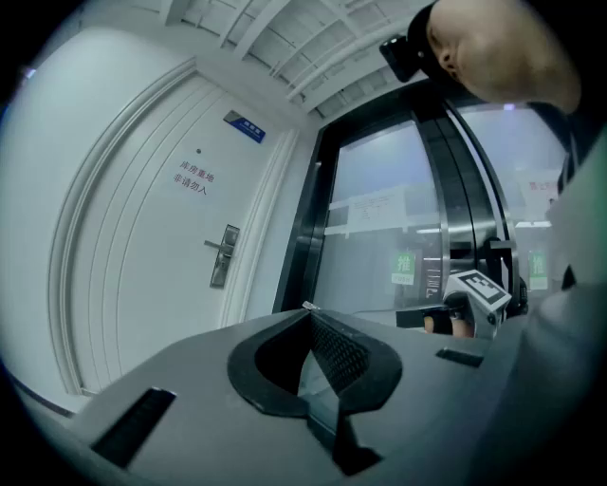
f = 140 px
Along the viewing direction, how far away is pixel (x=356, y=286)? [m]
0.709 meters.
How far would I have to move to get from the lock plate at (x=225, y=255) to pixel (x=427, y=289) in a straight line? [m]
0.977 meters.
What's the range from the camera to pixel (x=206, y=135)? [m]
0.613 meters.
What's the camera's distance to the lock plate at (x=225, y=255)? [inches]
27.2 inches.
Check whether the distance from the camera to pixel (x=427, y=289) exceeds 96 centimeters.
No.
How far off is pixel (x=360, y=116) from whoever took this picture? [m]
1.175 meters.
